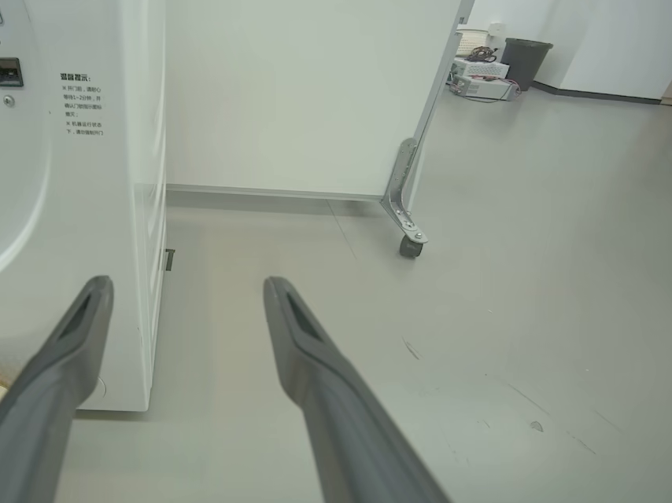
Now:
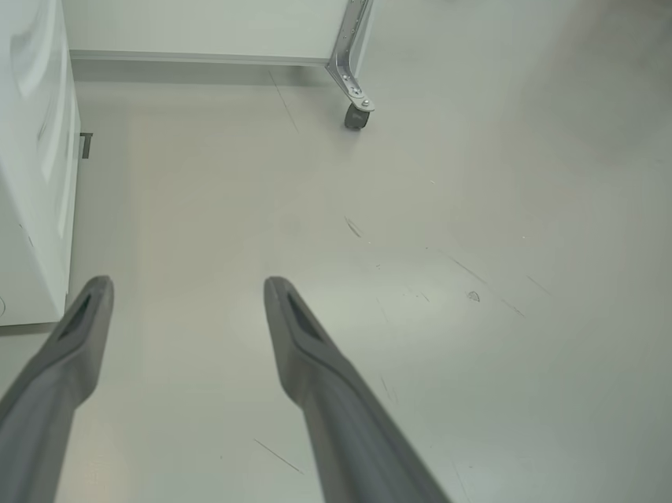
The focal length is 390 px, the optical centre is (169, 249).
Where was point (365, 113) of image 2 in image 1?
[418, 244]
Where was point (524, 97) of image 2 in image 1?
[581, 233]
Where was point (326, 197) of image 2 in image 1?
[384, 319]
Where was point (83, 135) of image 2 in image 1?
[168, 251]
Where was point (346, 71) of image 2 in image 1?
[399, 206]
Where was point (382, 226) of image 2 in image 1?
[440, 351]
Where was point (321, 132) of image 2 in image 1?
[377, 258]
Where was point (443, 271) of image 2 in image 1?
[504, 399]
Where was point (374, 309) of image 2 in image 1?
[435, 431]
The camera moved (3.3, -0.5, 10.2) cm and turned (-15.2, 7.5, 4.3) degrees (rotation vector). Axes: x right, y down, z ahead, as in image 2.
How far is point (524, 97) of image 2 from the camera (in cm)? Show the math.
Same point in image 1: (581, 233)
Lens distortion: too large to triangulate
Estimated depth ~ 94.8 cm
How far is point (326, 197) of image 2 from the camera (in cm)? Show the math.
Same point in image 1: (384, 319)
Lens distortion: small
Corrected for the turn = (384, 319) rotated by (15.2, -7.5, -4.3) degrees = (321, 200)
Disparity in x = 321 - 326 = -5 px, too small to triangulate
Estimated depth ~ 66.1 cm
